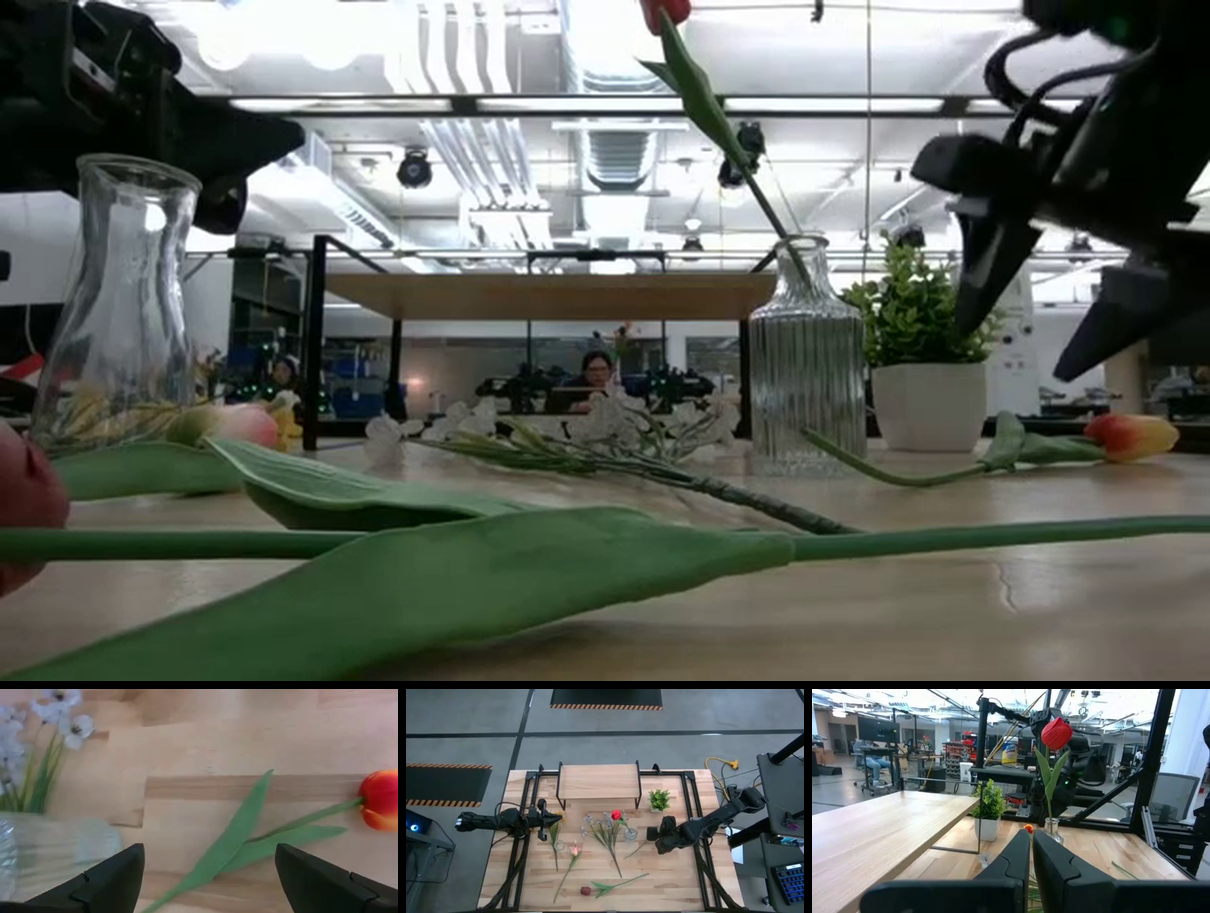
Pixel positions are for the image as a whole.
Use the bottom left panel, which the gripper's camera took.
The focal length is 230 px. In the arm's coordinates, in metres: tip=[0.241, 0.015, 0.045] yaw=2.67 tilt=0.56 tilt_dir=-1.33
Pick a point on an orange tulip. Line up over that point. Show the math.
Orange tulip: pixel (393, 800)
Going straight down, the gripper lands at: (241, 845)
Error right in the image ≈ 0.085 m
Error up in the image ≈ 0.028 m
Image right, in the arm's axes = (cos(yaw), sin(yaw)) = (cos(2.67), sin(2.67)) = (-0.891, 0.454)
Image up, in the arm's axes = (-sin(yaw), cos(yaw)) = (-0.454, -0.891)
Move = error right · image right + error up · image up = 0.085 · (-0.891, 0.454) + 0.028 · (-0.454, -0.891) = (-0.088, 0.014) m
Goal = tip + move = (0.241, 0.015) + (-0.088, 0.014) = (0.153, 0.029) m
Length of the move = √((-0.088)² + 0.014²) = 0.089 m
Lined up already (within 0.02 m)? 0.089 ≥ 0.02, so no
